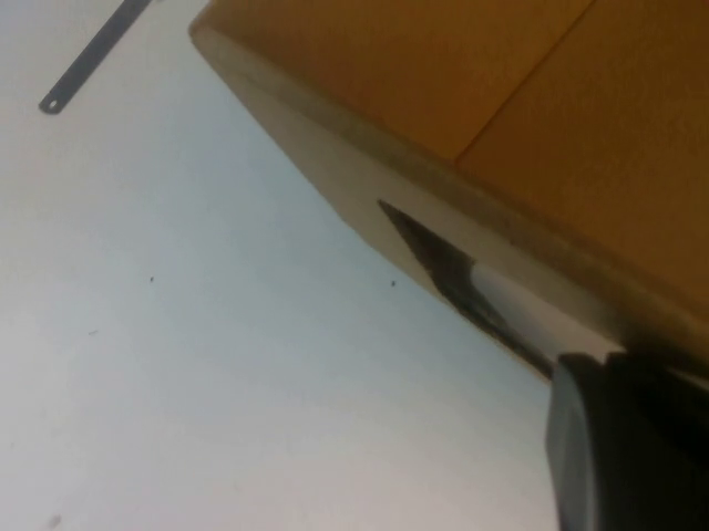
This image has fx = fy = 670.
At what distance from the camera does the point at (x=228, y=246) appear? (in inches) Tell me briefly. The point at (x=228, y=246) is at a depth of 18.2 in.
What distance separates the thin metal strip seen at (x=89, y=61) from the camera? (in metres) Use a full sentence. Relative to the camera, the thin metal strip seen at (x=89, y=61) sits at a depth of 0.579 m.
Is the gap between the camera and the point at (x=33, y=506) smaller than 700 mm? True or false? true
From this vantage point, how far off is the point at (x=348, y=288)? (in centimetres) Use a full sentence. Along the camera's viewing axis, the point at (x=348, y=288) is 41.9 cm out.
